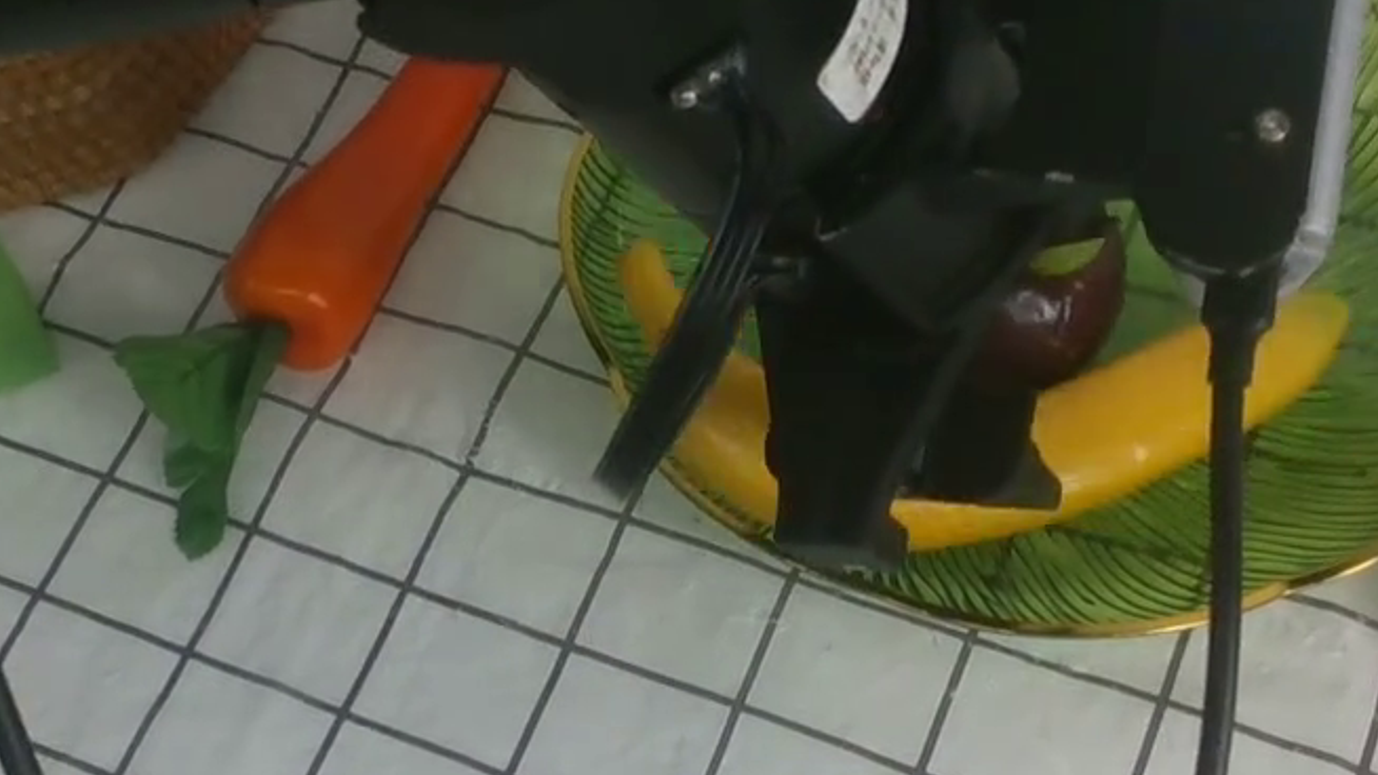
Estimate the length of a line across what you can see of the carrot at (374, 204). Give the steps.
Real size ~ 3.4 cm
Endpoints: (313, 167), (417, 231)
Size in pixels = sqrt((417 - 313)**2 + (231 - 167)**2) = 122 px
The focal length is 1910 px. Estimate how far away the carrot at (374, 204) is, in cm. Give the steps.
Distance = focal length * real size / size in pixels = 1910 * 3.4 / 122 = 53.2 cm
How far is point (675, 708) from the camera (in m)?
0.49
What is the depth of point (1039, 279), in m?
0.48
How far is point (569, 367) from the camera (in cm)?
54.0
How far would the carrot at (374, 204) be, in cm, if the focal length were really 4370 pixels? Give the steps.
Distance = focal length * real size / size in pixels = 4370 * 3.4 / 122 = 121.8 cm
